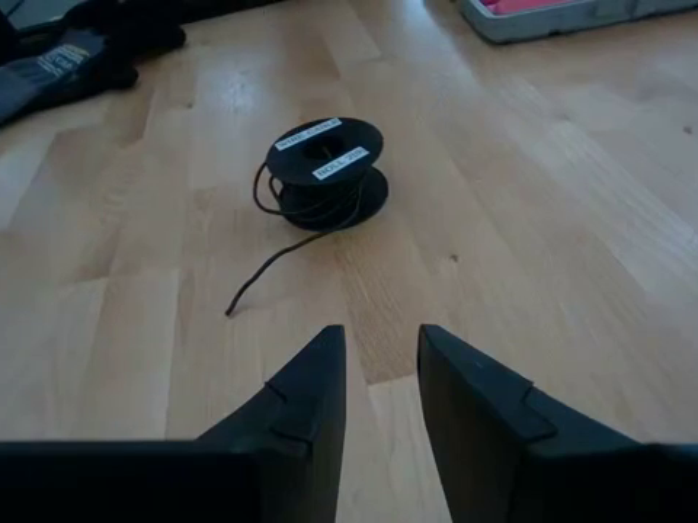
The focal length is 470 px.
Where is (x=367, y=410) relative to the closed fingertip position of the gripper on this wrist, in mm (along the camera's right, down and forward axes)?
(-1, 41, 80)

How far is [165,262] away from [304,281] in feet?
0.288

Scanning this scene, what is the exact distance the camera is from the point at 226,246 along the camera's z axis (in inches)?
10.73

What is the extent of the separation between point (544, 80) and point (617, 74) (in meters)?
0.051

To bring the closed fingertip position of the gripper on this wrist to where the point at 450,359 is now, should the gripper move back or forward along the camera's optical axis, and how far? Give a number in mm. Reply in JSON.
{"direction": "back", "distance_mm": 26}

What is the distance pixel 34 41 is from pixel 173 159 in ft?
1.211

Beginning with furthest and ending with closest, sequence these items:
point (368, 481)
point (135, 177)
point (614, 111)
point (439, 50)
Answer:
point (439, 50), point (135, 177), point (614, 111), point (368, 481)

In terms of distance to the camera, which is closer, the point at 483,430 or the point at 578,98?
the point at 483,430

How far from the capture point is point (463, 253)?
9.56 inches

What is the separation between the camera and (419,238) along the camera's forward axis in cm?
25.5

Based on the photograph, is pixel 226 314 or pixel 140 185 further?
pixel 140 185

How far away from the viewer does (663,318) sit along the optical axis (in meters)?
0.201

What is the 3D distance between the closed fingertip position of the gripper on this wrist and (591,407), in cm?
11.4

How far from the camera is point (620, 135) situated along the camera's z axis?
11.64 inches

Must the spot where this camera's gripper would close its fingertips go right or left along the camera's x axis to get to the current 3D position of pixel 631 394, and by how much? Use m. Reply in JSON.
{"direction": "right", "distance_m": 0.099}

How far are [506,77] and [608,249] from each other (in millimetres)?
194

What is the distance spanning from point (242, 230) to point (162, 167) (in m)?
0.111

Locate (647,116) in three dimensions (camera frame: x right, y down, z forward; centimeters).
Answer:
(19.2, -9.3, 30.7)

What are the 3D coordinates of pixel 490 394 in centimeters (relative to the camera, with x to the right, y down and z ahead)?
(2.1, 2.0, 7.0)

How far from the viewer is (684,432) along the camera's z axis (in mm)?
168

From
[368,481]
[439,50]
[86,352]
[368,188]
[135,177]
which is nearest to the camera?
[368,481]

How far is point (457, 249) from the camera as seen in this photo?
0.246m

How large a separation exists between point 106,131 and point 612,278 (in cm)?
39.8

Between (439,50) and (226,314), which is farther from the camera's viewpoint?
(439,50)

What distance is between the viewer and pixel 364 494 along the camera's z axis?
0.167 meters

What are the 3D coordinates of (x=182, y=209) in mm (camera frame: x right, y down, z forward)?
(-108, -33, 303)

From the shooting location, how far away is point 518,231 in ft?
0.815
